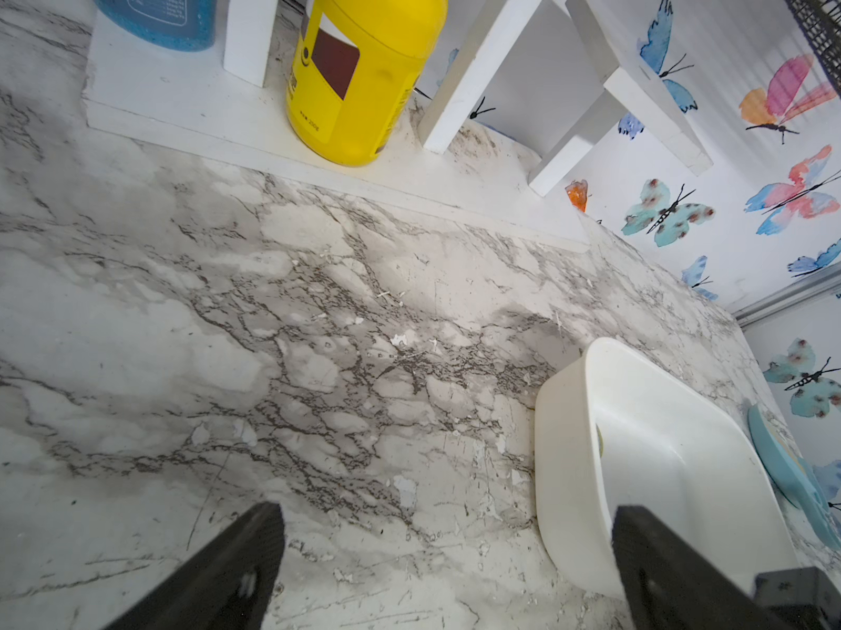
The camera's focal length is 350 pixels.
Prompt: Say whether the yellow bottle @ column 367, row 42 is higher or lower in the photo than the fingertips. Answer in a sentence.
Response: In the photo, the yellow bottle @ column 367, row 42 appears higher than the fingertips.

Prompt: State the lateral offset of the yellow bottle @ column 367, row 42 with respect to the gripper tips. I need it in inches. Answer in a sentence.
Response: Compared with the fingertips, the yellow bottle sits off to the side by 1.7 inches left.

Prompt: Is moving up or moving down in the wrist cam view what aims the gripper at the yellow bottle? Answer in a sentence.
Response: To line up on the yellow bottle, the camera view shows the gripper should go up.

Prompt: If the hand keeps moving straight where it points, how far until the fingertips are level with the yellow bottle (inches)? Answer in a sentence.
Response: Counting only the direction the gripper points, the yellow bottle is ahead of the jaw tips by 6.9 inches.

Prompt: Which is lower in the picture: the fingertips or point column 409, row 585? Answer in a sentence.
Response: In the picture, point column 409, row 585 appears lower than the fingertips.

